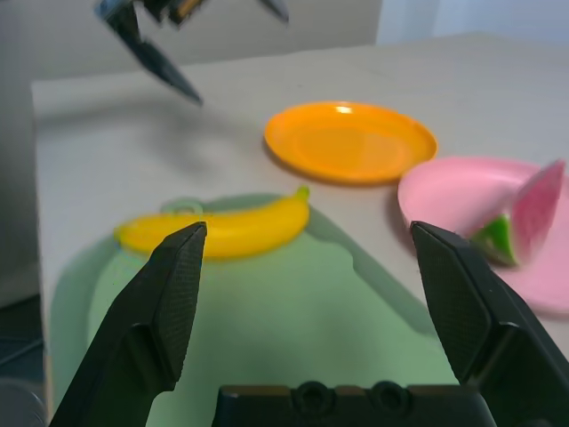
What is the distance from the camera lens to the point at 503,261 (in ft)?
0.832

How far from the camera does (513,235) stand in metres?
0.240

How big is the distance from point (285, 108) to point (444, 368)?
39.4 centimetres

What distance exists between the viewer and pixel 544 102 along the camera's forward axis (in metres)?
0.515

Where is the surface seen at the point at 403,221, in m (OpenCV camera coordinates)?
(0.109, 0.008, 0.308)

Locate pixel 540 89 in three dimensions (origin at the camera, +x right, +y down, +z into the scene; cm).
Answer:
(42.2, -20.0, 55.9)

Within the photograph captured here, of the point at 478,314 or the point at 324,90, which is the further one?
the point at 324,90

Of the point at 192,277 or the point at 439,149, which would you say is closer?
the point at 192,277

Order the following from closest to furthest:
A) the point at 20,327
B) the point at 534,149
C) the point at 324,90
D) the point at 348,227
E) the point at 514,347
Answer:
the point at 514,347 < the point at 348,227 < the point at 534,149 < the point at 324,90 < the point at 20,327

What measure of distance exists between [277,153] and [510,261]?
232 mm

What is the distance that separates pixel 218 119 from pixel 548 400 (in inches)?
17.93

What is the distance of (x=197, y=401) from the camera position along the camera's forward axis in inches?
7.25

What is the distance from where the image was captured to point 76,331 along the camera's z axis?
217 mm

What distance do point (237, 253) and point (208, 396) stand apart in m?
0.103

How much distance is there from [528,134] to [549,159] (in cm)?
6.1

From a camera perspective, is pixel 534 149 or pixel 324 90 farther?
pixel 324 90

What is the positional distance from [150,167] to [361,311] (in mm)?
265

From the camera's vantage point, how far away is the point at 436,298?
107mm

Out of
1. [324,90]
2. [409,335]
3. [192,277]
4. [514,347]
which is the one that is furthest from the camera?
[324,90]

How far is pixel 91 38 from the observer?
0.772m

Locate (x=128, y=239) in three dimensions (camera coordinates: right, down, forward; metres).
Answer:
(-0.116, 0.020, 0.268)

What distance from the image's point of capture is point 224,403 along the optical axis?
0.063 metres

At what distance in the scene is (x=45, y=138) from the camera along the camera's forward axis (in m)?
0.427
